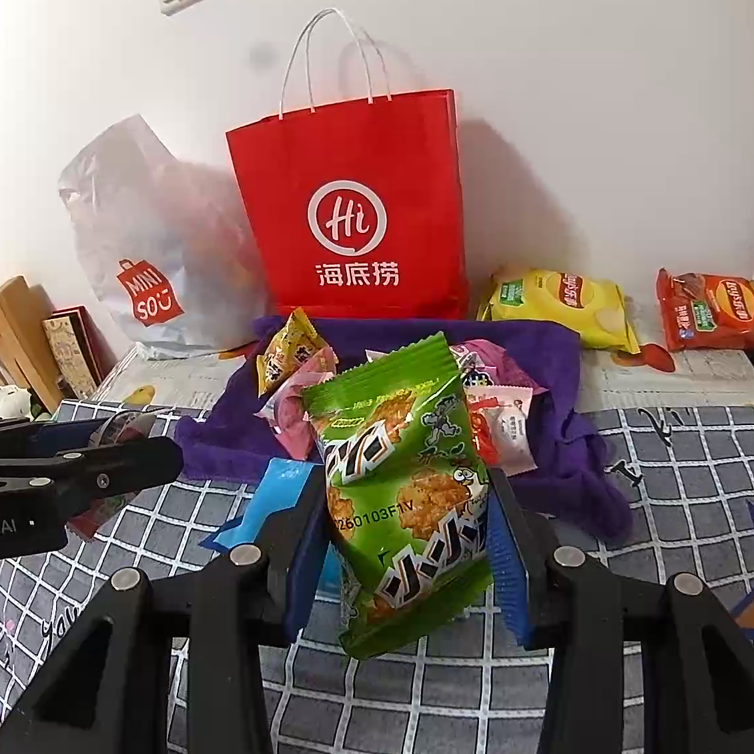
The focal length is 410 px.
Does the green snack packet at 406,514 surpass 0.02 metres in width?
yes
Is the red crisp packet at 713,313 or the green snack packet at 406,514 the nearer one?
the green snack packet
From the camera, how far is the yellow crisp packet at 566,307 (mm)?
444 millimetres
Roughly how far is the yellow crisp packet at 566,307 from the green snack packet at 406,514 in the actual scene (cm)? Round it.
41 centimetres
